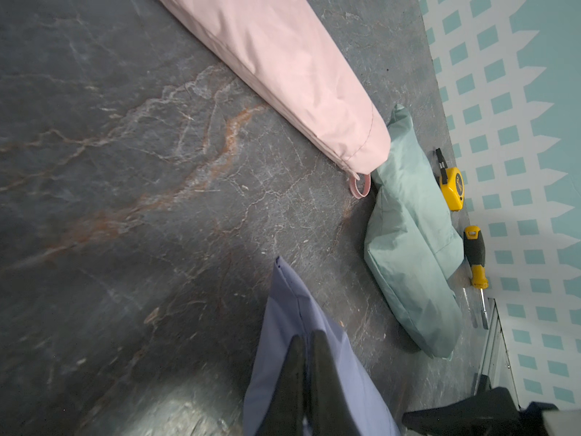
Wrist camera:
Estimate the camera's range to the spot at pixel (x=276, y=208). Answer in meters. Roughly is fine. 0.16 meters
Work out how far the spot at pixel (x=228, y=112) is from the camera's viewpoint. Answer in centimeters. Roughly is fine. 14 centimeters
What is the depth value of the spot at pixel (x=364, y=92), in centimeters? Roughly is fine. 17 centimeters
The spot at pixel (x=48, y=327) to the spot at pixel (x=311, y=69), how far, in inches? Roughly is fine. 6 inches
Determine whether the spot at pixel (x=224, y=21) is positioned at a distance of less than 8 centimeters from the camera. no
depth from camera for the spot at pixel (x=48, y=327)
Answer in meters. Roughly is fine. 0.09 meters
